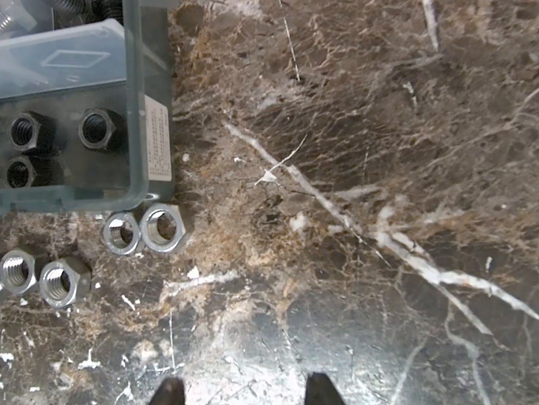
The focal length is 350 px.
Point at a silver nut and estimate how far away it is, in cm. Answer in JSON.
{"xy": [64, 280], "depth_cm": 20.7}
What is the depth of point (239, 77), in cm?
18.4
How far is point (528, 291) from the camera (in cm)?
15.5
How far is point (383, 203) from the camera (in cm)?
16.8
